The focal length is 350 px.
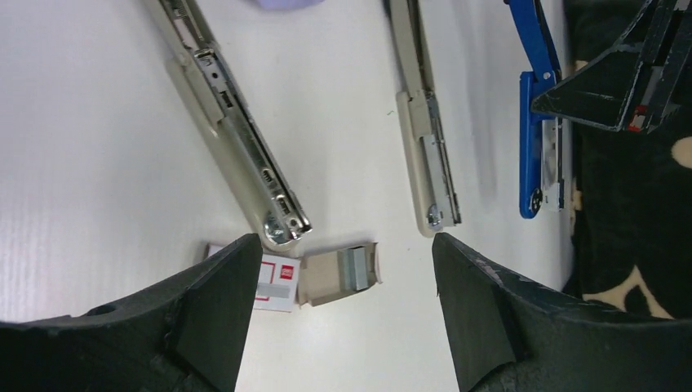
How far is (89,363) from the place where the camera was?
0.171 feet

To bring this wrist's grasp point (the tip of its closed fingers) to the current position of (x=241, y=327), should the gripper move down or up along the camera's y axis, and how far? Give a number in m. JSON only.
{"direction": "down", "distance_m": 0.026}

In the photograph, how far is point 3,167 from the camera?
17.9cm

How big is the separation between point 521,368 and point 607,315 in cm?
2.0

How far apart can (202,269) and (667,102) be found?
320 mm

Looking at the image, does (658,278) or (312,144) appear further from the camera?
(658,278)

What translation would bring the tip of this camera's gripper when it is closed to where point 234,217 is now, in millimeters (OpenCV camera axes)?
(-81, -4, 101)

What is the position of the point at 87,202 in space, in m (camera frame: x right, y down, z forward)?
(-0.151, 0.003, 0.199)

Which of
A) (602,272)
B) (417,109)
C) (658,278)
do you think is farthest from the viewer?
(602,272)

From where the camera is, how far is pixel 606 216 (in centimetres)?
53.2

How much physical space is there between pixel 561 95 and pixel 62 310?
395 mm

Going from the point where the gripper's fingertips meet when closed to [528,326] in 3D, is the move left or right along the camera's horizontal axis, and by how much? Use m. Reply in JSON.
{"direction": "right", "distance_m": 0.038}

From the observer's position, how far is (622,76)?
0.889ft

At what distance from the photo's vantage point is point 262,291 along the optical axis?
247 millimetres

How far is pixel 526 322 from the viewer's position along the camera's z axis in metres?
0.07

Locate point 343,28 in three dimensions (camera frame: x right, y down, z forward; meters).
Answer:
(-0.007, -0.149, 0.312)

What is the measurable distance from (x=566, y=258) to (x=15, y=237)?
673mm

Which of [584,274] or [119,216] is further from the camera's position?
[584,274]

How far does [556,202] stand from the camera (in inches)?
13.80

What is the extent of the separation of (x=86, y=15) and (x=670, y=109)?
0.39 m

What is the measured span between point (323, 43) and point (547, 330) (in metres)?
0.29

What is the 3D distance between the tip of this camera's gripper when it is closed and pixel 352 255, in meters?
0.16

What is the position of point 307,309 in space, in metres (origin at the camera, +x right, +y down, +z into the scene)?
(-0.036, 0.090, 0.284)

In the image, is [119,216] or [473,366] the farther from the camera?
[119,216]

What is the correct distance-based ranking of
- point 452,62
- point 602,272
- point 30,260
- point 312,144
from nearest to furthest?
1. point 30,260
2. point 312,144
3. point 452,62
4. point 602,272

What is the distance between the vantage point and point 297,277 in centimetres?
26.4

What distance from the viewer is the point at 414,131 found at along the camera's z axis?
34.9 centimetres
